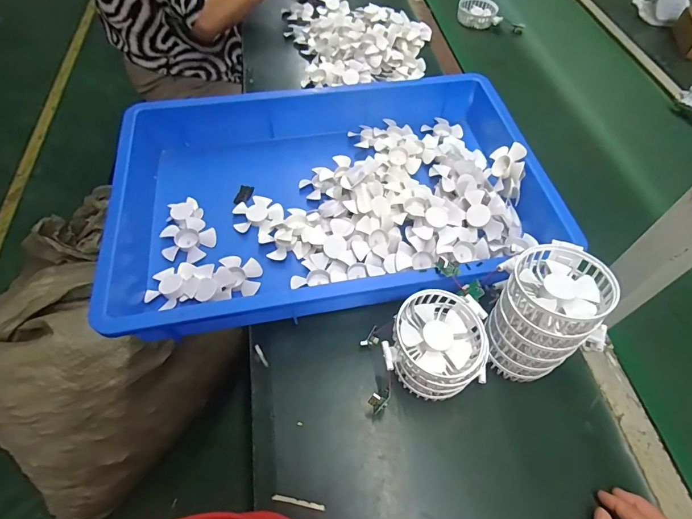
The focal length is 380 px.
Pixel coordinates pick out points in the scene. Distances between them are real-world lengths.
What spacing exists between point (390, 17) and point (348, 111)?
318 mm

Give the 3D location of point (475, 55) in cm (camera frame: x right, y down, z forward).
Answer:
(26.7, -41.8, 79.9)

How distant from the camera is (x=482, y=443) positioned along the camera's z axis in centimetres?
39.6

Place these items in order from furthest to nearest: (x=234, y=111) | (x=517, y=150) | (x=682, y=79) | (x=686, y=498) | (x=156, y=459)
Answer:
(x=156, y=459) > (x=682, y=79) > (x=234, y=111) > (x=517, y=150) > (x=686, y=498)

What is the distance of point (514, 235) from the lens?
50.7 cm

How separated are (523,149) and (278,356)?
1.401 ft

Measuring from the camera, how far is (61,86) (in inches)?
69.67

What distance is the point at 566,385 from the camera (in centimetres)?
41.9

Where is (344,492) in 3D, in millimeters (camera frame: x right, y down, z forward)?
(-2, 240, 377)

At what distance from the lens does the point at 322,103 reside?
2.048ft

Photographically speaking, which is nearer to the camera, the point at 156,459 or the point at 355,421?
the point at 355,421

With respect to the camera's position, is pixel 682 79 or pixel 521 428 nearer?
pixel 521 428

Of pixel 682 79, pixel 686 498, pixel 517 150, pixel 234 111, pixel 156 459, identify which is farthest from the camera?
pixel 156 459

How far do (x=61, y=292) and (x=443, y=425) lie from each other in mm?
825

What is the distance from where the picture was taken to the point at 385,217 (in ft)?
1.71

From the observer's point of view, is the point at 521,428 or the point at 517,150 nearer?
the point at 521,428

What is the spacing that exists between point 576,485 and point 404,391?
0.646 ft

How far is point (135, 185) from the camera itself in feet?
1.83

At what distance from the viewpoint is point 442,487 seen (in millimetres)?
377

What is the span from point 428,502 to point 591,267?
28.5cm

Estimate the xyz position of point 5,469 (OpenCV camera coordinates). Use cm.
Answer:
(-86.6, 53.8, 98.1)

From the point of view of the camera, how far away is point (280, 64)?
2.547 feet

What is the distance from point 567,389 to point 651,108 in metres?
0.62
